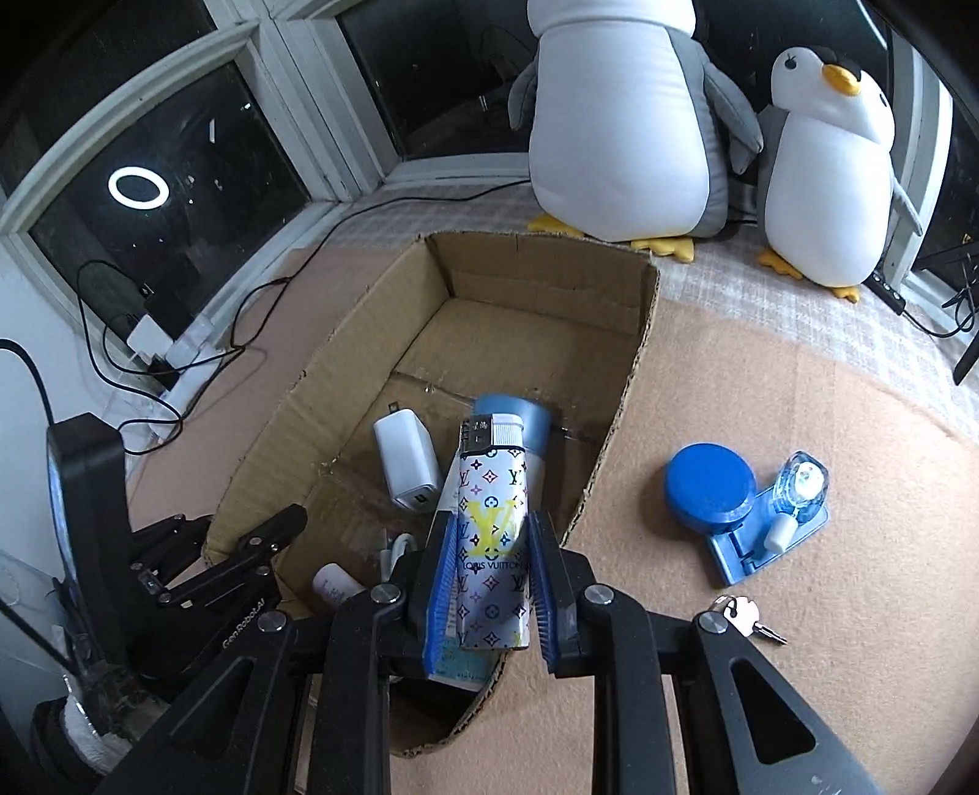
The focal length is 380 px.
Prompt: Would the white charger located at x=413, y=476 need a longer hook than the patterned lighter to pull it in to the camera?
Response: yes

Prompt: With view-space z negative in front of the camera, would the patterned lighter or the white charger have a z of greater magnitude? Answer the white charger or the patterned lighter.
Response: the white charger

